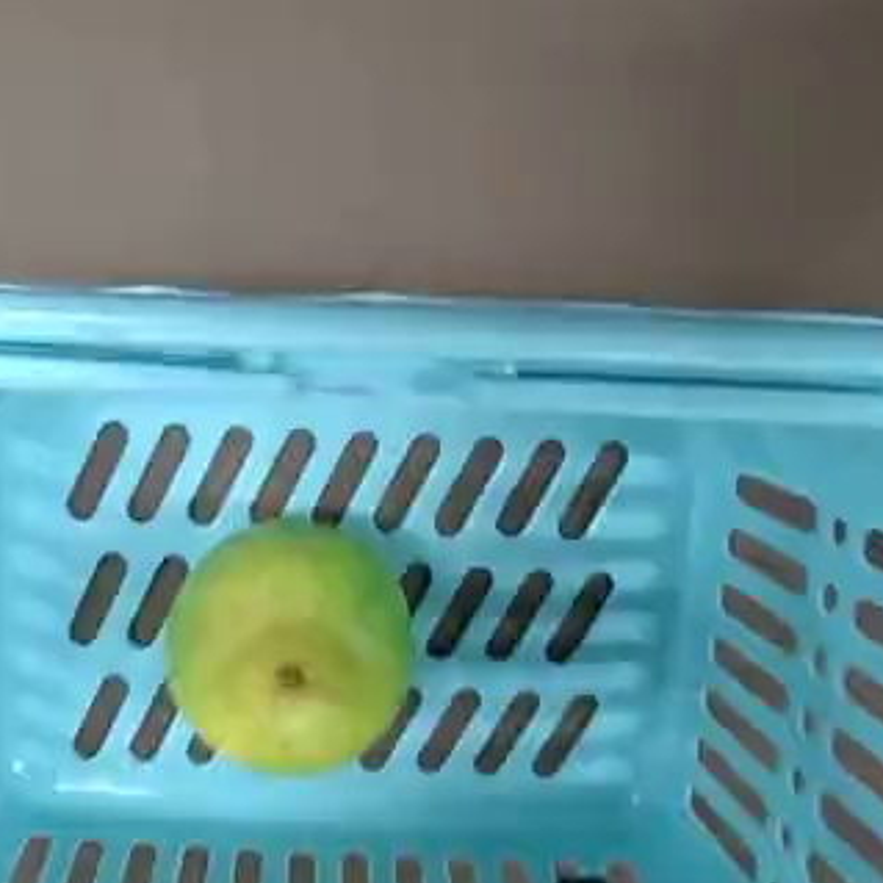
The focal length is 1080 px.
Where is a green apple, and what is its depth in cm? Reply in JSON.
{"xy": [289, 643], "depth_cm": 32.6}
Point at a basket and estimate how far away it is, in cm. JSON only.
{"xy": [297, 330], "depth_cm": 19.3}
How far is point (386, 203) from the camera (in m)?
0.35
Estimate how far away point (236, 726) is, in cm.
33.2
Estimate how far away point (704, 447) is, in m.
0.37
